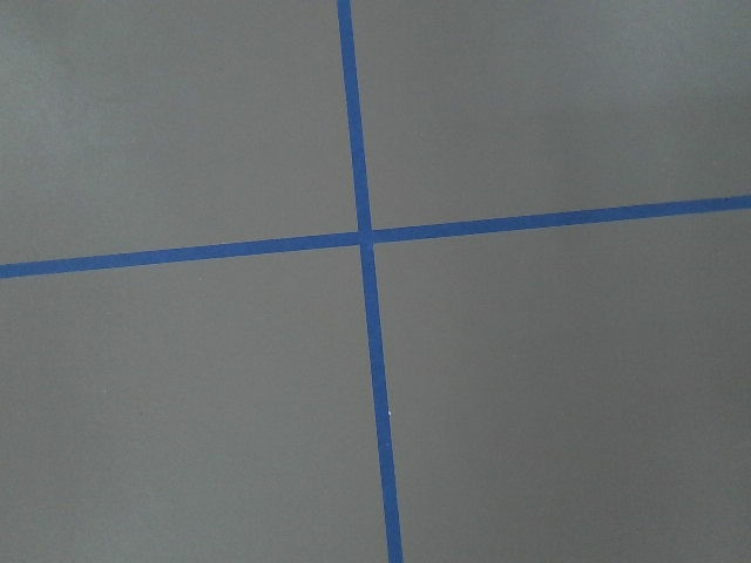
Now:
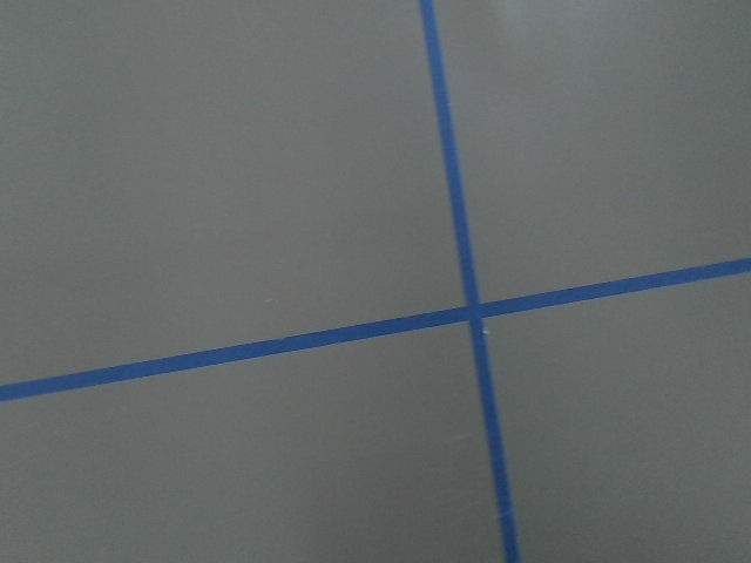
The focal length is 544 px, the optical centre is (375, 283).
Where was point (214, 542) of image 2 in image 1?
[649, 376]
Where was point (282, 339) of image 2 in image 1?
[713, 201]
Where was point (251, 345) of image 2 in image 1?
[685, 204]
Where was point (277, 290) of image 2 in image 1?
[709, 157]
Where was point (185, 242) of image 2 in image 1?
[628, 109]
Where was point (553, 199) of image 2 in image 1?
out of view
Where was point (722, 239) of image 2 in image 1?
out of view
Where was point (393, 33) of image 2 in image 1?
out of view
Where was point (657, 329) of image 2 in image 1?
out of view
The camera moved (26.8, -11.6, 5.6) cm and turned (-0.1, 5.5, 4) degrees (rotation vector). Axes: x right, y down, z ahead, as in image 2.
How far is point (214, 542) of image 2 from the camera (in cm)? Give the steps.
In image 1: (649, 376)
Lens distortion: small
Corrected for the turn = (649, 376) rotated by (0.1, -5.5, -4) degrees = (592, 354)
Parallax in x = 592 - 214 = 378 px
Pixels from centre = 592 - 375 = 217 px
Depth = (focal length × move right - pixels from centre × move ahead) / parallax = (544 × 26.8 - 217 × 5.6) / 378 = (14579.2 - 1215.2) / 378 = 13364 / 378 = 35.4 cm
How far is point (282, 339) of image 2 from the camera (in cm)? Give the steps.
In image 1: (713, 201)
Lens distortion: small
Corrected for the turn = (713, 201) rotated by (0.1, -5.5, -4) degrees = (639, 184)
Parallax in x = 639 - 282 = 357 px
Pixels from centre = 639 - 375 = 264 px
Depth = (focal length × move right - pixels from centre × move ahead) / parallax = (544 × 26.8 - 264 × 5.6) / 357 = (14579.2 - 1478.4) / 357 = 13100.8 / 357 = 36.7 cm
